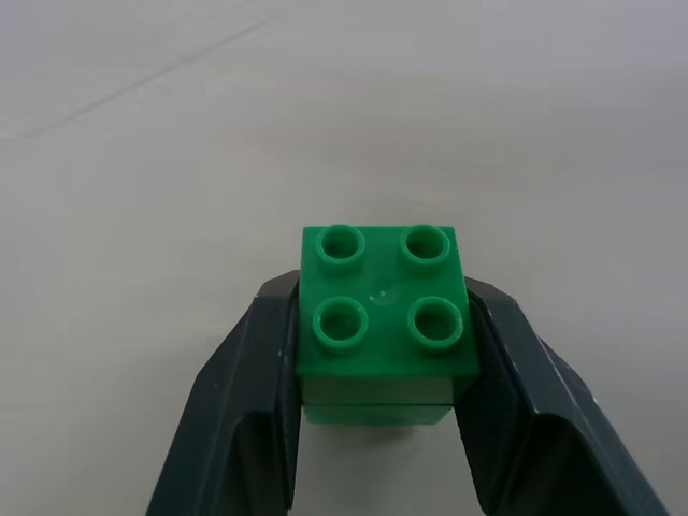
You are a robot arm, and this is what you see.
The span of the green cube from edge to edge is 1.2 inches.
Looking through the camera, the green cube is about 2.9 inches away.
